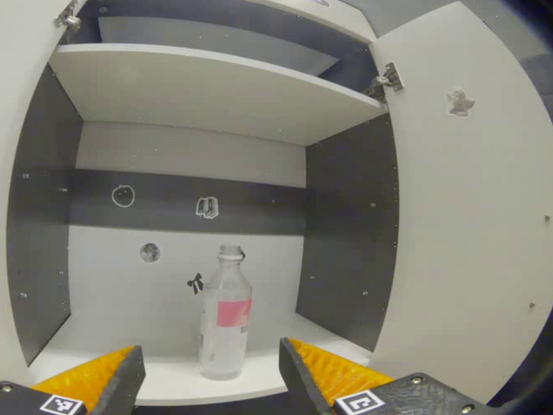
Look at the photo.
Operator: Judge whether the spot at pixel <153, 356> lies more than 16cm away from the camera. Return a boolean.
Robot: True
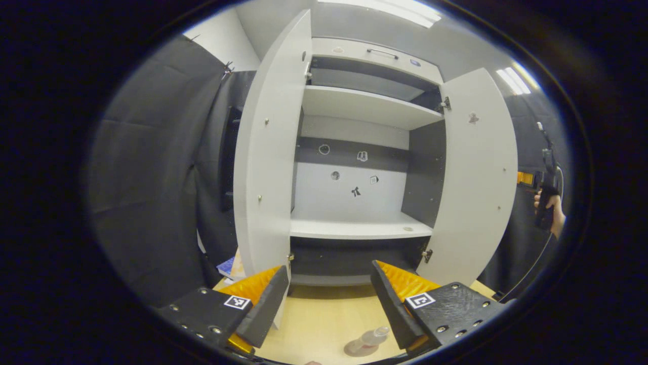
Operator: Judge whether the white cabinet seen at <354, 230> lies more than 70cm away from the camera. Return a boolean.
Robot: False
